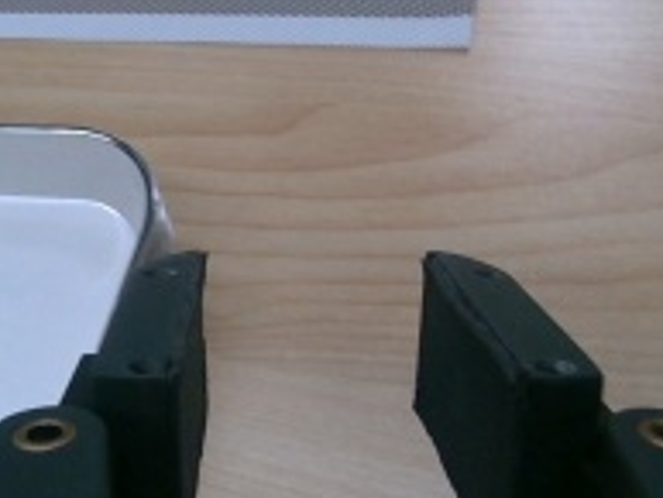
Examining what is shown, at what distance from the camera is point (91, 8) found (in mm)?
262

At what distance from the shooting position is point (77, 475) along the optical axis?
6.2cm

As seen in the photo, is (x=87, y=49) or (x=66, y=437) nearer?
(x=66, y=437)

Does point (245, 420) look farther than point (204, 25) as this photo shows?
No

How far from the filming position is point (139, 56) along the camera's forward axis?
24.1 cm

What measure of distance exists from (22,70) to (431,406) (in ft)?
0.664

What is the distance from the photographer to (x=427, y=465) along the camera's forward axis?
15.0cm

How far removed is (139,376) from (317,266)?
112 mm

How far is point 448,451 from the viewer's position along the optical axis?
9.4cm

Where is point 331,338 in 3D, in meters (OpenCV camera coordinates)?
(0.000, 0.020, 0.169)

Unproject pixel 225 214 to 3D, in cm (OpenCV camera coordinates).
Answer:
(-2.8, -0.9, 19.5)

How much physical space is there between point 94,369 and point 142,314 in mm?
13

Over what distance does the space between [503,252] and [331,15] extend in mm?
107

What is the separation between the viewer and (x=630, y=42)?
0.221 m

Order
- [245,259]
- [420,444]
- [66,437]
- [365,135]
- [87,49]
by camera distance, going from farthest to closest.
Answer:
[87,49], [365,135], [245,259], [420,444], [66,437]

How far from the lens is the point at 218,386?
6.47 inches

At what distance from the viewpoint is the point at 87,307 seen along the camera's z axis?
0.580 ft

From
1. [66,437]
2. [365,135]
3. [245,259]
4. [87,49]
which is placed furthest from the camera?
[87,49]

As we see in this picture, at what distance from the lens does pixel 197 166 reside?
0.207 metres

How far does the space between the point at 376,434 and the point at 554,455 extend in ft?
0.270

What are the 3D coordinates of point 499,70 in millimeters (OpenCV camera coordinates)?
(47, -51, 219)

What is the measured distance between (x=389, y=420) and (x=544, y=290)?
47 millimetres
